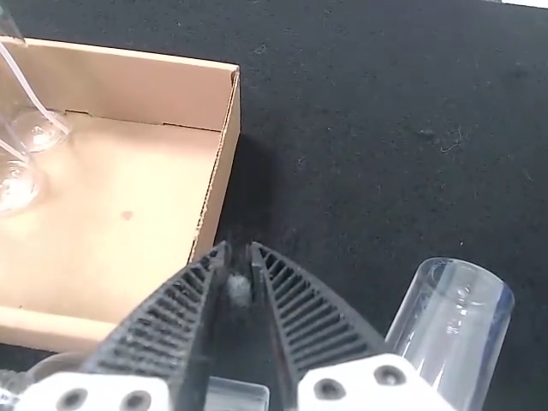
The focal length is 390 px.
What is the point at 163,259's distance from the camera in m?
0.208

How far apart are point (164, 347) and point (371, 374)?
4.6 cm

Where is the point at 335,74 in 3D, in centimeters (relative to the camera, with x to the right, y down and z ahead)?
(5.0, -9.5, 29.2)

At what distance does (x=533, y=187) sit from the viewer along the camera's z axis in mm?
240

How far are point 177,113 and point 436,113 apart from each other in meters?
0.177

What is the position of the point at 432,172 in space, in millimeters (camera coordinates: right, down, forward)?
(103, -18, 245)

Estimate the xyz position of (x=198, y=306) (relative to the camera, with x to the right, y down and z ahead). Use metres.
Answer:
(-0.019, 0.028, 0.104)

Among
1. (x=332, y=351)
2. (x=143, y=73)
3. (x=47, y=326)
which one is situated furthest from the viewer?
(x=143, y=73)

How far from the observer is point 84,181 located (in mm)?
233

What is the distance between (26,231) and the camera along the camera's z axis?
0.214m

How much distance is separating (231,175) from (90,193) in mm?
83

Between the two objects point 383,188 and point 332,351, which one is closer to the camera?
point 332,351

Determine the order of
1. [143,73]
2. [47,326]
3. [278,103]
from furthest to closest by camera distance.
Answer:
[278,103], [143,73], [47,326]

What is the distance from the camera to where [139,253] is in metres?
0.209

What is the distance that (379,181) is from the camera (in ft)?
0.788

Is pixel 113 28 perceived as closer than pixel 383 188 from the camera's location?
No

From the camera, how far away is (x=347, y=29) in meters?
0.322

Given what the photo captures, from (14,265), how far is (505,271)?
0.262 metres

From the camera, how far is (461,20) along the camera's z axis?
332 millimetres

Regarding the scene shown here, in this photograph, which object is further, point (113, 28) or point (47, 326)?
point (113, 28)

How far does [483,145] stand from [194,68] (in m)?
0.192

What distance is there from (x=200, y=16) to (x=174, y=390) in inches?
12.52

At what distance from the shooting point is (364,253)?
21.4cm
